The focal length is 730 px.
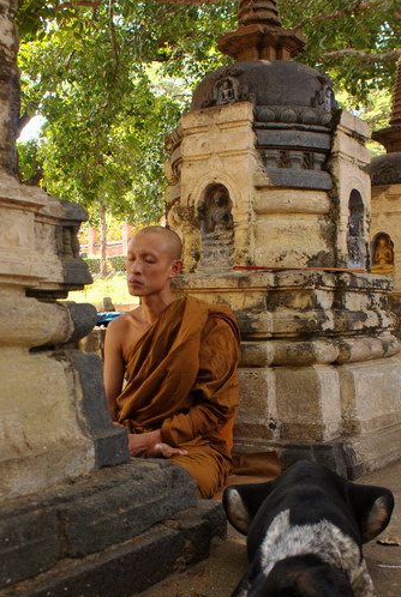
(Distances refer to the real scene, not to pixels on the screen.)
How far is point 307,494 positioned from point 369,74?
425 inches

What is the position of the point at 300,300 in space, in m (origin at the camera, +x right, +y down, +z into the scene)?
(0.68, 0.01, 4.94)

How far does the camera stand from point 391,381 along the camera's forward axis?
561 cm

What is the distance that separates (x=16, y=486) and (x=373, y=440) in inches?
123

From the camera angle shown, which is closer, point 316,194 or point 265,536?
point 265,536

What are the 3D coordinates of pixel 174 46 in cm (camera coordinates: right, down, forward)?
(-45, -436, 1291)

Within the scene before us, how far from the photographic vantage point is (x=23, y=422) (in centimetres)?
262

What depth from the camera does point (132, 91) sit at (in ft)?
41.0

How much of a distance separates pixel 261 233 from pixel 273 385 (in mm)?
1147

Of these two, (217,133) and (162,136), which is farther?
(162,136)

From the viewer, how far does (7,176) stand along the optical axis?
9.17ft

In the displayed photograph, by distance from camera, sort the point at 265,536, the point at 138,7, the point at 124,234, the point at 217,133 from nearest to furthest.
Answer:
the point at 265,536, the point at 217,133, the point at 138,7, the point at 124,234

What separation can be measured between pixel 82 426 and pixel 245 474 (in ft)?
5.15

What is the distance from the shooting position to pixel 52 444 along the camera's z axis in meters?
2.70

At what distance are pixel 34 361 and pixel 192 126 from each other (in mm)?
3099

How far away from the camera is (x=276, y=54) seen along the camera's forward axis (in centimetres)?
585

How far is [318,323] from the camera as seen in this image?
4836mm

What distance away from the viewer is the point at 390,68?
12.2 metres

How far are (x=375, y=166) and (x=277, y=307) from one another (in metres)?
4.03

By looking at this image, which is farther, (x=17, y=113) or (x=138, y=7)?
(x=138, y=7)

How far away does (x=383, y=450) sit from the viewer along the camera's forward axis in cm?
508

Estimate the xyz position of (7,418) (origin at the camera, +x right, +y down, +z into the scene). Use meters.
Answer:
(-0.69, 0.43, 2.57)

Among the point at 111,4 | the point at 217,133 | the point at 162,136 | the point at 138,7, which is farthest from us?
the point at 162,136
